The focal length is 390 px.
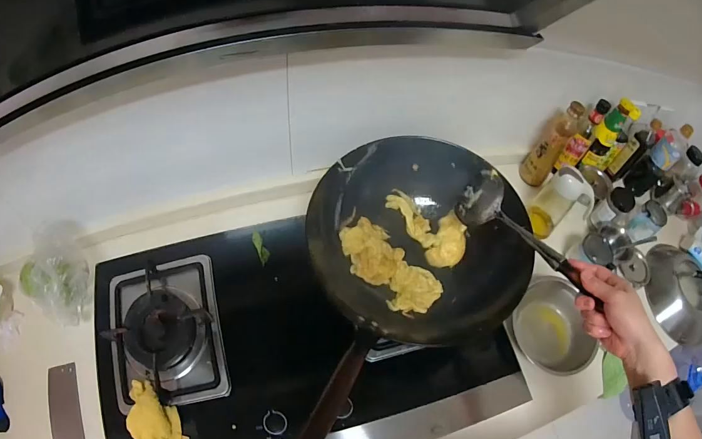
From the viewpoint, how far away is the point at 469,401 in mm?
783

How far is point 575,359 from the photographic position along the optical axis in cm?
59.8

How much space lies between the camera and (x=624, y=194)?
2.331 feet

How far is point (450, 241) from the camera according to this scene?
0.64 meters

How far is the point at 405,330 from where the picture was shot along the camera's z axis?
1.894ft

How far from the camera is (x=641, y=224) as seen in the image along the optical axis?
2.488 ft

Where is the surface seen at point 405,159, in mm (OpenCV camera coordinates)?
(93, -106, 666)

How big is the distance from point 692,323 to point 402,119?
2.885 ft

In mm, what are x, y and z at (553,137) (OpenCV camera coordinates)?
(430, -191, 744)

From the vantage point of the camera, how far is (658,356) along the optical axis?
0.30 m

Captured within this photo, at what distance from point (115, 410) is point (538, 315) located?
80.3 centimetres

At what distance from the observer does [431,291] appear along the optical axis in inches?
23.63

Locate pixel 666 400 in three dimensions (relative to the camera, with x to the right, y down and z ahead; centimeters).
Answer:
(32.3, 18.1, 26.6)

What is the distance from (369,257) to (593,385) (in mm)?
512

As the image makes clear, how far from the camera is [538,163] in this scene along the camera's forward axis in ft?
2.65

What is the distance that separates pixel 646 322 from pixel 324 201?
442mm
